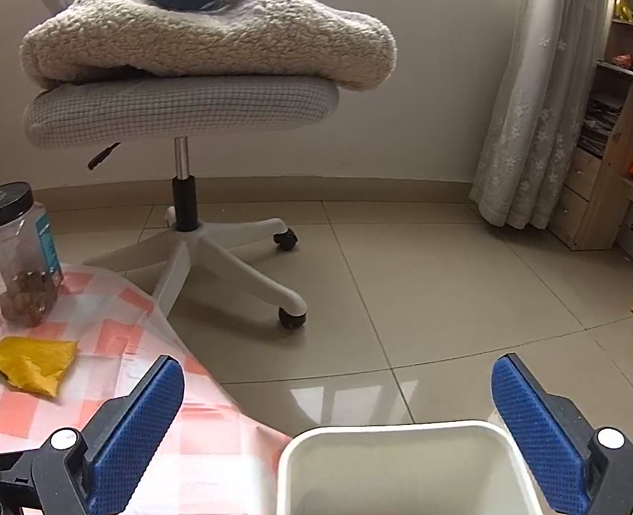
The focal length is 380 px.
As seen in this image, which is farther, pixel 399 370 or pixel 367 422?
pixel 399 370

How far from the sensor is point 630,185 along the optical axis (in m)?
1.02

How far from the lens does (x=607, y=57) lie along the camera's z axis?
1.11m

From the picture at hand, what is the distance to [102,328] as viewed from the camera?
0.39 meters

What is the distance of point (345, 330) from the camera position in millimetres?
808

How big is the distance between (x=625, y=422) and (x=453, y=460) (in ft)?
2.02

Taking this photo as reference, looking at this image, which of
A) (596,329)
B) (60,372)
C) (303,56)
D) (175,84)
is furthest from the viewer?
(596,329)

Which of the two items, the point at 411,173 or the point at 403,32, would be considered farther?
the point at 411,173

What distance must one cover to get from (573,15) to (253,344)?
1297 millimetres

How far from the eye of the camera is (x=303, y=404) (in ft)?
2.10

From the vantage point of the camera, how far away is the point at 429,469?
0.33m

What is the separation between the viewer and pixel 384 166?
132.8 cm

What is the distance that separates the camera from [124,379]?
0.33 m

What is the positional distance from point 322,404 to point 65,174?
1.15 meters

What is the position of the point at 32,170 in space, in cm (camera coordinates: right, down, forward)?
(-102.4, -30.5, 105.7)

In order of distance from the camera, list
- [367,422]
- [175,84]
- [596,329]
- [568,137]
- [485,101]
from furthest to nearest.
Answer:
[485,101], [568,137], [596,329], [367,422], [175,84]

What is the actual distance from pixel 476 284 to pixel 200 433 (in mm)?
874

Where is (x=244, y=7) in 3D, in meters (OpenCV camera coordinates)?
(-0.105, -0.344, 0.438)

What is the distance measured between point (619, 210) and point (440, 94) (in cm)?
85.0

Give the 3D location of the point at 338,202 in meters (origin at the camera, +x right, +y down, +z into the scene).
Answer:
(0.079, -0.195, 1.342)

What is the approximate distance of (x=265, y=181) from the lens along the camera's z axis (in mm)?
1273

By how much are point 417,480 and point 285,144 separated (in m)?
1.10
